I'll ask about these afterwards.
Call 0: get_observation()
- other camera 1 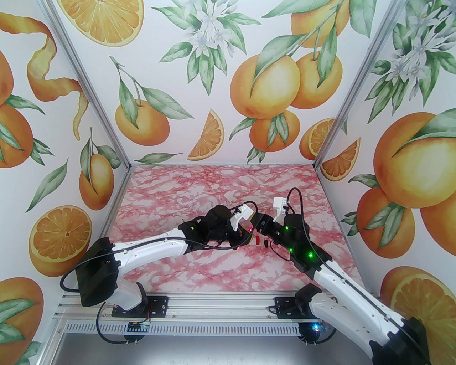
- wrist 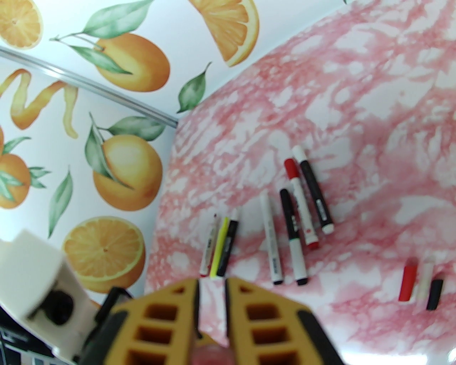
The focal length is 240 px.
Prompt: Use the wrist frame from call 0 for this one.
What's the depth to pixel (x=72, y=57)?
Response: 62.9 centimeters

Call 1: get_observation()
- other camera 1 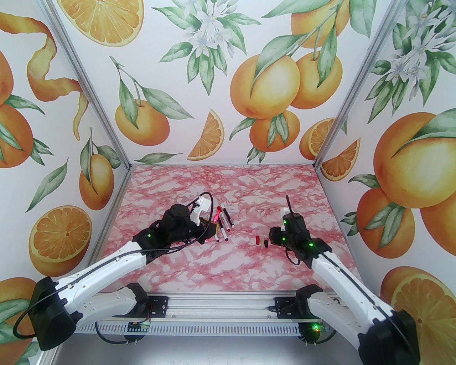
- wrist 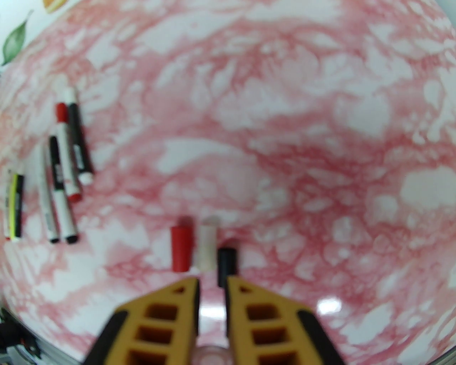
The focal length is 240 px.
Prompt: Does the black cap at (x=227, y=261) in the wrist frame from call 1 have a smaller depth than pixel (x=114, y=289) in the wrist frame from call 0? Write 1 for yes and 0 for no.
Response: 0

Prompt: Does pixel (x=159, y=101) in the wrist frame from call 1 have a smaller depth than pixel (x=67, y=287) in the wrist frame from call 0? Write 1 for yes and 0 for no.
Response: 0

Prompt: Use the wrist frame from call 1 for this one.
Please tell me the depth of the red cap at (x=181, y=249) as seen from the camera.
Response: 18.1 centimeters

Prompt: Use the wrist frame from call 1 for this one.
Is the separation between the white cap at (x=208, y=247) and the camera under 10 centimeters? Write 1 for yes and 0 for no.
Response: 0

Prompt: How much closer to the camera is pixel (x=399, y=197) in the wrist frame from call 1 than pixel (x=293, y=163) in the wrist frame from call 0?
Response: 19.9 centimeters

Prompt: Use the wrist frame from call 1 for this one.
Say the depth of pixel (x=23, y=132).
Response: 31.6 centimeters

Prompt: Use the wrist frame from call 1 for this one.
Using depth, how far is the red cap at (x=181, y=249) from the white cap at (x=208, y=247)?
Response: 2.1 centimeters

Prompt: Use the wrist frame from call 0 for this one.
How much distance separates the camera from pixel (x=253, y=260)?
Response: 35.6 centimeters

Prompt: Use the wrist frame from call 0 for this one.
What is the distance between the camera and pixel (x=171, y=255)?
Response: 58.2 centimeters

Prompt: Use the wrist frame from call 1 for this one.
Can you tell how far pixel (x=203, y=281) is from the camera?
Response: 18.4 centimeters

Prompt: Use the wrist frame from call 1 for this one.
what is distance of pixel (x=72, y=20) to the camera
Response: 33.5 centimeters

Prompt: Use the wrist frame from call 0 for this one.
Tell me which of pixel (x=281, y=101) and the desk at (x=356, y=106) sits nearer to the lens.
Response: the desk at (x=356, y=106)

